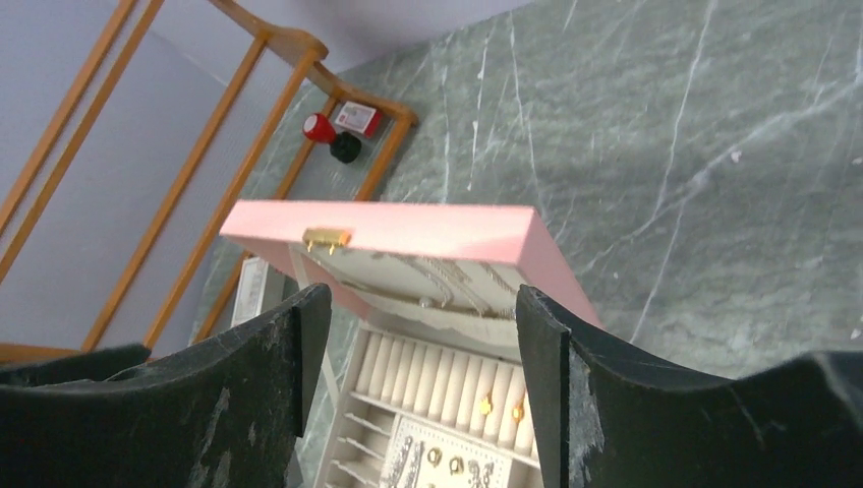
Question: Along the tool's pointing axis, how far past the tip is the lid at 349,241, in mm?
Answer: The lid at 349,241: 68 millimetres.

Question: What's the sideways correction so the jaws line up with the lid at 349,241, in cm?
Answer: Roughly 4.2 centimetres to the left for the lid at 349,241.

